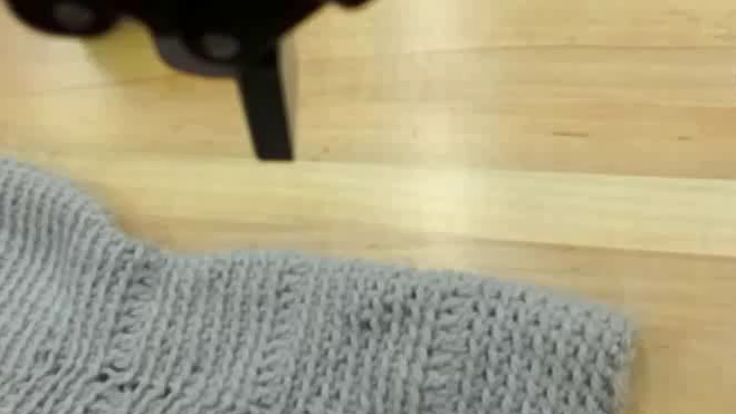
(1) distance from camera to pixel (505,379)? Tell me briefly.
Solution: Maybe 9.1 inches.
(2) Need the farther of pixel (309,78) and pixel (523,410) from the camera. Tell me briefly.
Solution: The farther one is pixel (309,78).
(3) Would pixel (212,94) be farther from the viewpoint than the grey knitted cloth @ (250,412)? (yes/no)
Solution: Yes.
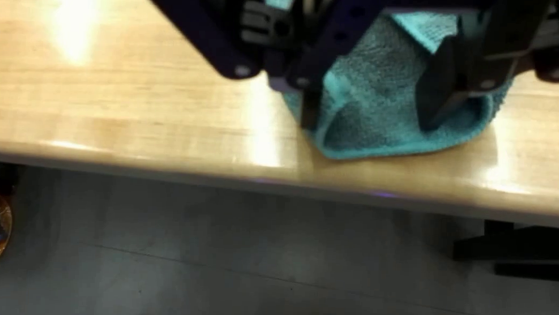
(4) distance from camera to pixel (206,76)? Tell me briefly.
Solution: Maybe 7.7 inches.
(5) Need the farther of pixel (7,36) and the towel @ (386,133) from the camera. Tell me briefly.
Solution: The farther one is pixel (7,36).
